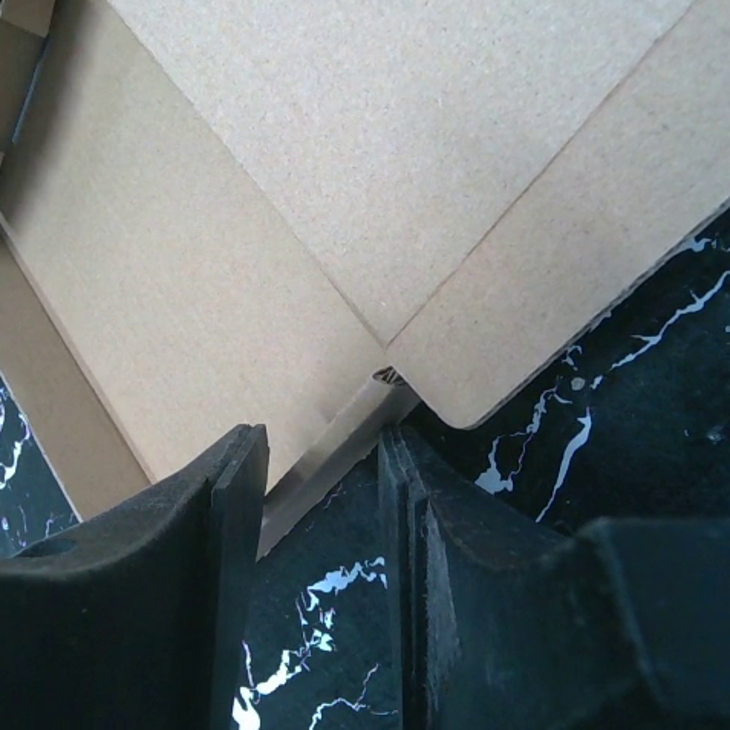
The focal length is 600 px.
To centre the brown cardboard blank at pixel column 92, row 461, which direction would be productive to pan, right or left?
Left.
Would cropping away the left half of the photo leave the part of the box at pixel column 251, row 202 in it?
No.
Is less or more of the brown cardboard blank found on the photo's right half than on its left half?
Less.
